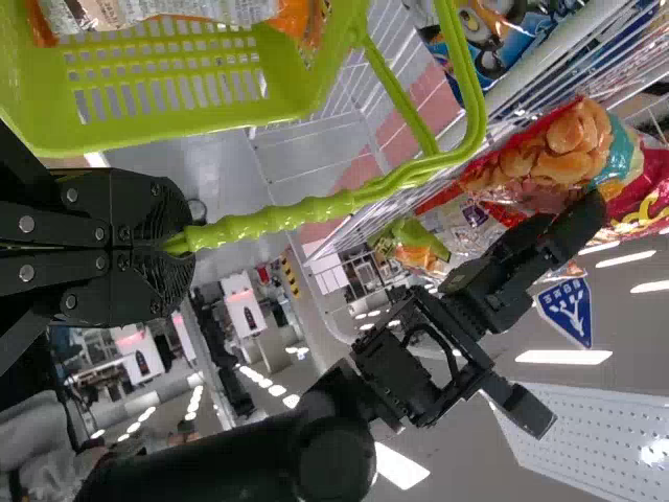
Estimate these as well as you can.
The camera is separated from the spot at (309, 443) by 30.0 centimeters.
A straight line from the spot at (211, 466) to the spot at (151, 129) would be 26.2 centimeters long.
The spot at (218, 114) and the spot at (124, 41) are 8.4 centimeters apart.
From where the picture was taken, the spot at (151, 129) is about 30.8 centimeters away.
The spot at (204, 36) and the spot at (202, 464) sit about 33.9 centimeters from each other.
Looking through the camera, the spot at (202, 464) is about 31.5 centimeters away.
